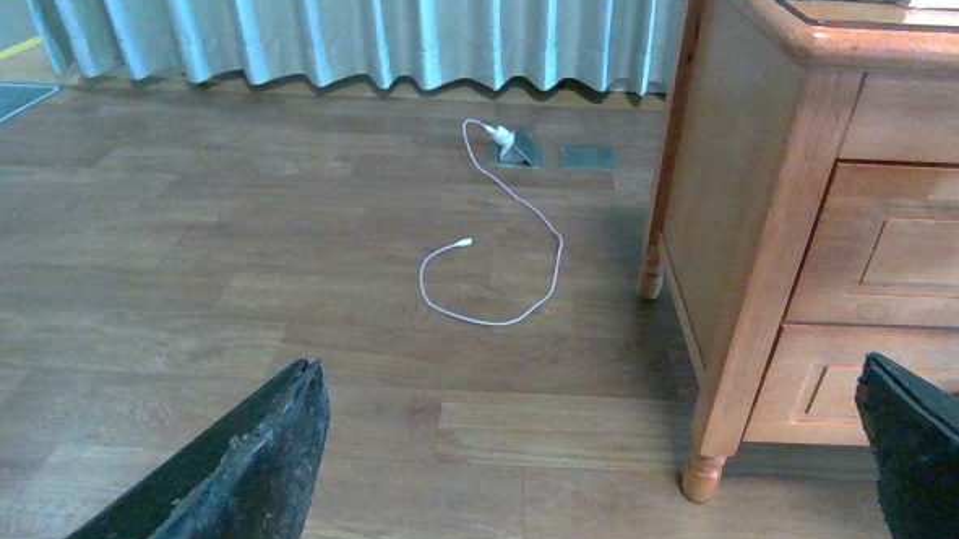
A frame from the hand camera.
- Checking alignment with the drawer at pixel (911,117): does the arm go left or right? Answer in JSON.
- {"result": "right"}
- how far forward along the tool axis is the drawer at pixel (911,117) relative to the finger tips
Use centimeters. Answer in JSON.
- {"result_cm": 34.3}
